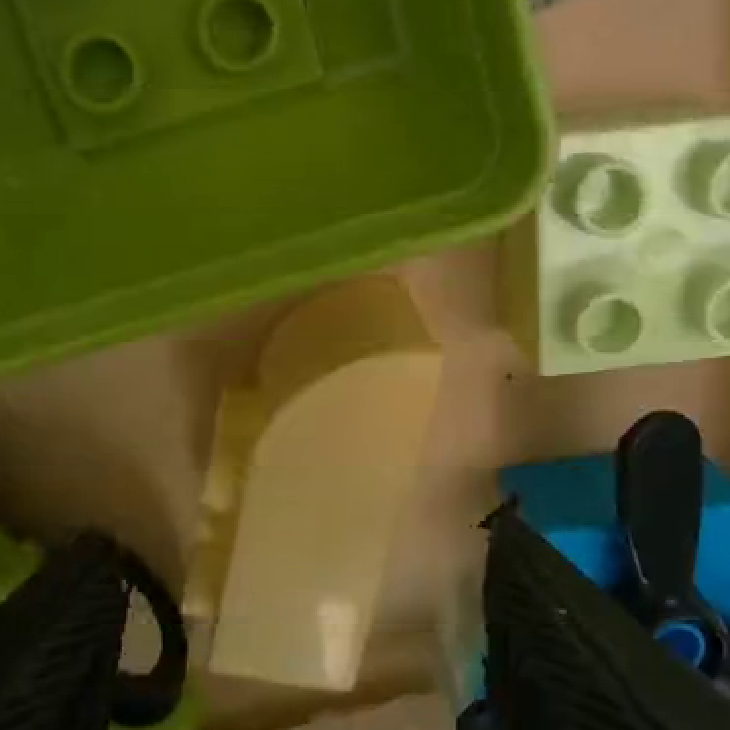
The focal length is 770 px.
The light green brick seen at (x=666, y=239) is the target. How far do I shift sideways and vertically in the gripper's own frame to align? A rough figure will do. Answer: right by 5 centimetres, up by 4 centimetres
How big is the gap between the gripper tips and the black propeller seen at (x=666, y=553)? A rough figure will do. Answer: 5 centimetres
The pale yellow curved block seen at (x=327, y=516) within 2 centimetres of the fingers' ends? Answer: yes
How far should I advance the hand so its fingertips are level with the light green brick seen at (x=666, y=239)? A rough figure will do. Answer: 2 centimetres
